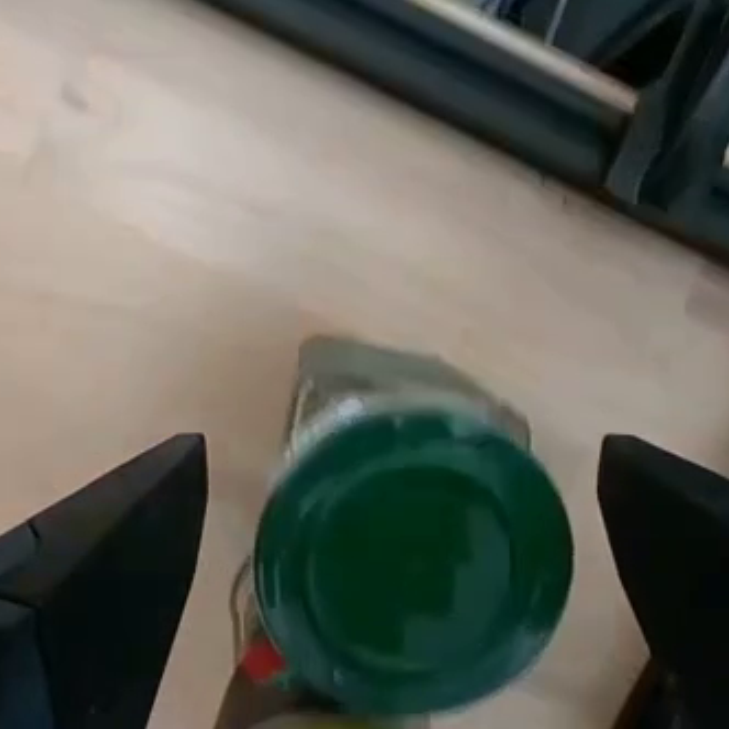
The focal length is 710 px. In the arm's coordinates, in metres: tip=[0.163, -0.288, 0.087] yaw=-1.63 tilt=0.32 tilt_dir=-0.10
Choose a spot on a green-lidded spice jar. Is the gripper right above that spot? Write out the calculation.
Green-lidded spice jar: pixel (413, 561)
Where the gripper would land: (405, 461)
Gap right in the image ~ 0.000 m
Gap up in the image ~ -0.012 m
Image right, in the arm's axes = (cos(yaw), sin(yaw)) = (cos(-1.63), sin(-1.63)) = (-0.059, -0.998)
Image up, in the arm's axes = (-sin(yaw), cos(yaw)) = (0.998, -0.059)
Move = gap right * image right + gap up * image up = 0.000 * (-0.059, -0.998) + (-0.012) * (0.998, -0.059) = (-0.012, 0.001) m
Goal = tip + move = (0.163, -0.288) + (-0.012, 0.001) = (0.151, -0.287) m
Distance to move = sqrt((-0.012)**2 + 0.001**2) = 0.012 m
Lined up (within 0.02 m)? 0.012 < 0.02, so yes
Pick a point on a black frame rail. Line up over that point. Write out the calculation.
Black frame rail: pixel (554, 73)
Where the gripper would land: (405, 461)
Gap right in the image ~ 0.046 m
Gap up in the image ~ 0.084 m
Image right, in the arm's axes = (cos(yaw), sin(yaw)) = (cos(-1.63), sin(-1.63)) = (-0.059, -0.998)
Image up, in the arm's axes = (-sin(yaw), cos(yaw)) = (0.998, -0.059)
Move = gap right * image right + gap up * image up = 0.046 * (-0.059, -0.998) + 0.084 * (0.998, -0.059) = (0.081, -0.051) m
Goal = tip + move = (0.163, -0.288) + (0.081, -0.051) = (0.244, -0.339) m
Distance to move = sqrt(0.081**2 + (-0.051)**2) = 0.096 m
Lined up to begin with (within 0.02 m)? 0.096 >= 0.02, so no
